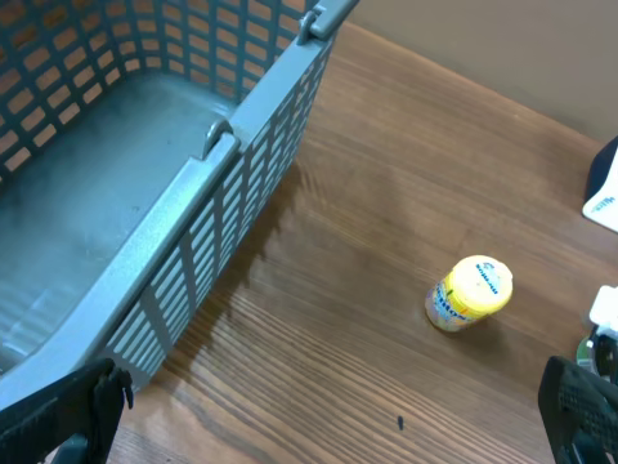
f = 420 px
> I'm checking: point (362, 429) further than 0.2 meters from the camera? Yes or no?
Yes
> distance point (466, 245) and point (70, 427)
They're about 0.499 meters apart.
> From the camera, how far is point (455, 181)?
Maybe 0.563 meters.
> For point (493, 121) and point (292, 236), how much farther from the camera is the first?
It's 0.142 meters deeper.
> Could you estimate how far point (466, 245) is from the camera?
Approximately 0.516 meters.
> Next: point (278, 187) or point (70, 427), which is closer to the camera?
Point (70, 427), I think.
> Quick check: how far is point (455, 181) from point (292, 236)?
About 0.243 meters apart.
